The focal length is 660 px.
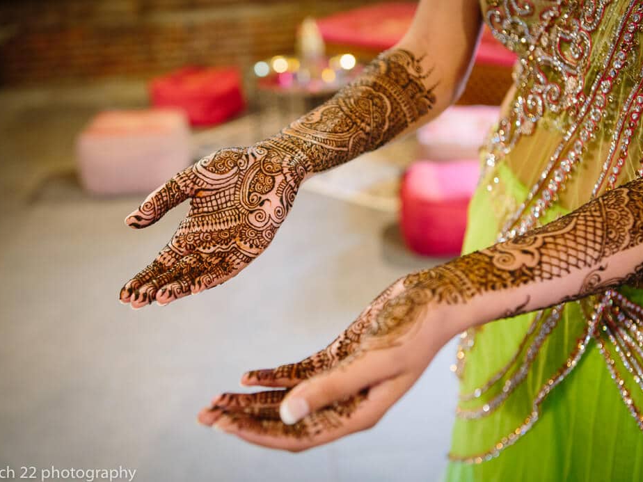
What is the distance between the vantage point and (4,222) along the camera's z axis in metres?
3.17

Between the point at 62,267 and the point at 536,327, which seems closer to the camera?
the point at 536,327

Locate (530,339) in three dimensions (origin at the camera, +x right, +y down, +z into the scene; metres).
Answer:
(0.25, 0.12, 0.77)

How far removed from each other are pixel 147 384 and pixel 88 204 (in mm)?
1611

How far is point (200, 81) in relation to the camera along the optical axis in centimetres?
465

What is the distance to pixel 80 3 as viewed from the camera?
5694 mm

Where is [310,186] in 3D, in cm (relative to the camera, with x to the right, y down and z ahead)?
(-6, -28, 345)

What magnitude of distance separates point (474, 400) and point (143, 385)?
139 cm

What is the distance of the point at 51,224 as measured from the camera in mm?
3159

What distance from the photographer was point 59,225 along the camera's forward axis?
3150mm

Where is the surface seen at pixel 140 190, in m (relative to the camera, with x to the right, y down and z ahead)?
(-0.94, -0.27, 3.46)

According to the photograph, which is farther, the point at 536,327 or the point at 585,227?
the point at 536,327

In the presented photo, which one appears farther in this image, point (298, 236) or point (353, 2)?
point (353, 2)

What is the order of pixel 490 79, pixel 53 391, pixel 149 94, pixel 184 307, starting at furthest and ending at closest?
pixel 149 94, pixel 184 307, pixel 53 391, pixel 490 79

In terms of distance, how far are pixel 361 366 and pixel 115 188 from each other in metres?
3.16

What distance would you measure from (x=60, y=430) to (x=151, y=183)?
1.79 metres

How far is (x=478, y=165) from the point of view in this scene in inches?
108

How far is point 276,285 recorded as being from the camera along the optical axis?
2.54 metres

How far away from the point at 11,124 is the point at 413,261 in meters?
3.39

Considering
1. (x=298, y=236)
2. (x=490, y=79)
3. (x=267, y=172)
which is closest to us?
(x=267, y=172)

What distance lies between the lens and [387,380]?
51cm

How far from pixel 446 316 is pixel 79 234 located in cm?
279

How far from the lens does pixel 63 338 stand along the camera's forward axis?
2277 millimetres
